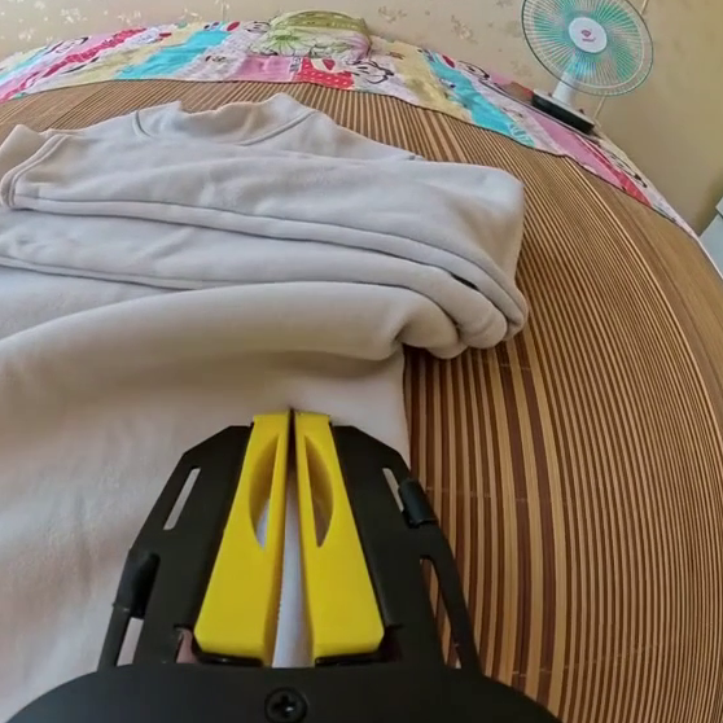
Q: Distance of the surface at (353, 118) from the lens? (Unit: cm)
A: That's 50.1 cm.
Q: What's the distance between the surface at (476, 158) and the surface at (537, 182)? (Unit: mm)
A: Roughly 98 mm in a straight line.
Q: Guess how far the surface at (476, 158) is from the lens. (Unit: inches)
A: Somewhere near 20.1 in.
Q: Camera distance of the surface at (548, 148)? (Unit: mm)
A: Roughly 688 mm.
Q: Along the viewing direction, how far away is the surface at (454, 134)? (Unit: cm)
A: Approximately 55.6 cm.
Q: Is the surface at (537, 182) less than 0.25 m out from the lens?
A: No.
